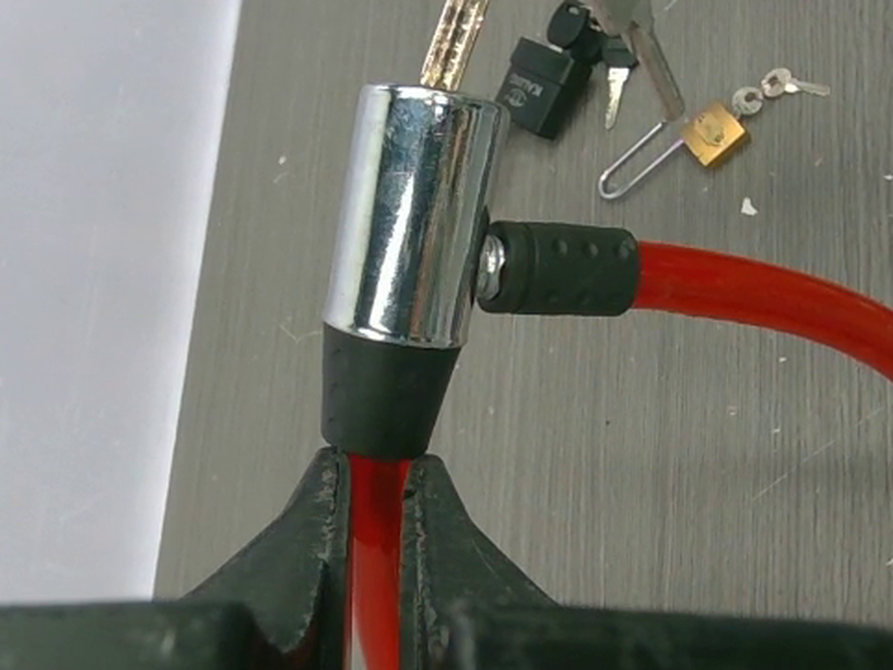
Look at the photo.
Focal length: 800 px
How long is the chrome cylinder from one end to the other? roughly 38 millimetres
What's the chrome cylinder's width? roughly 22 millimetres
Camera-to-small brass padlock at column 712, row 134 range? roughly 419 millimetres
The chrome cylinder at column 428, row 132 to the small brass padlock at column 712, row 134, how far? roughly 356 millimetres
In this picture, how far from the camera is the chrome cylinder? roughly 118 millimetres
